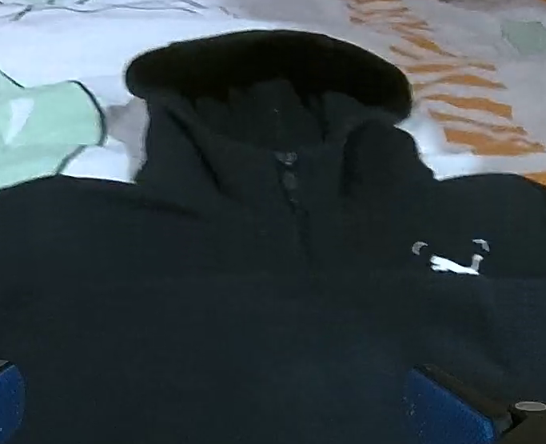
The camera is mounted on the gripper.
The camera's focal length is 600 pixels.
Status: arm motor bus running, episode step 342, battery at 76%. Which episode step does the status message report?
The status message reports episode step 342.
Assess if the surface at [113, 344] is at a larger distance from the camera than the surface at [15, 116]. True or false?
False.
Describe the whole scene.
A black hooded garment with a zip at the neck and a small white logo on the chest lies spread out on a patterned cloth. The cloth is mostly white, with mint-green shapes on the left and orange-brown stripes on the right. Blue parts of a gripper show at the lower left and lower right edges.
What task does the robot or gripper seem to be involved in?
It seems to be handling the laid-out garment, perhaps to fold it.
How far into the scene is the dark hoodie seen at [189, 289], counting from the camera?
9.8 inches.
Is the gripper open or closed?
The gripper is open, with its two fingers far apart.
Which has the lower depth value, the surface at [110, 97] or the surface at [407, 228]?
The surface at [407, 228].
